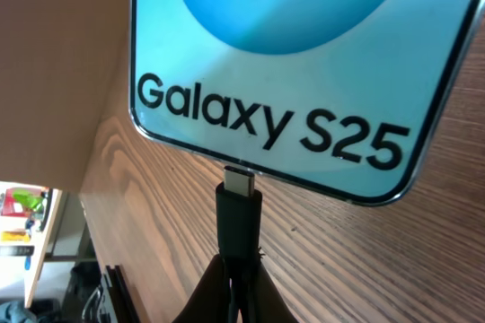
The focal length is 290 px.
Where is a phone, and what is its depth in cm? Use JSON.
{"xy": [295, 88], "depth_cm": 5.7}
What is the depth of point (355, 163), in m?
0.055
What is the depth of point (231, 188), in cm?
7.8
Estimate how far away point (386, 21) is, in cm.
4.8
